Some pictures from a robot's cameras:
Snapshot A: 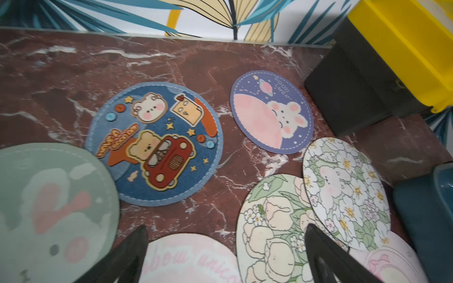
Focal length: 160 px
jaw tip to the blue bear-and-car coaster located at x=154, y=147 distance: 0.17 m.
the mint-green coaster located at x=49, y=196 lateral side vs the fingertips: Left.
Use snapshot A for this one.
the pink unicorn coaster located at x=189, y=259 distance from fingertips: 0.13 m.
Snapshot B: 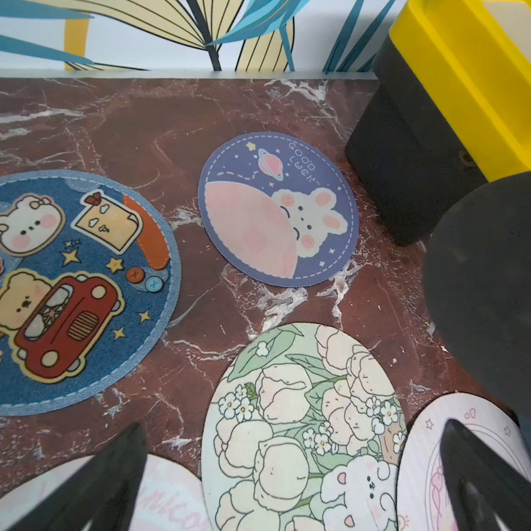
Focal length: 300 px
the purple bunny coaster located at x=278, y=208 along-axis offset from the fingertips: 0.24 m.
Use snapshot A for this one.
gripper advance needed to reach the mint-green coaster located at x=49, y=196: 0.07 m.
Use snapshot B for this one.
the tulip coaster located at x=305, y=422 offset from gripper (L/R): 0.01 m to the right.
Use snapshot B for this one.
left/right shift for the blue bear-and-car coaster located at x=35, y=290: 0.19 m to the left.
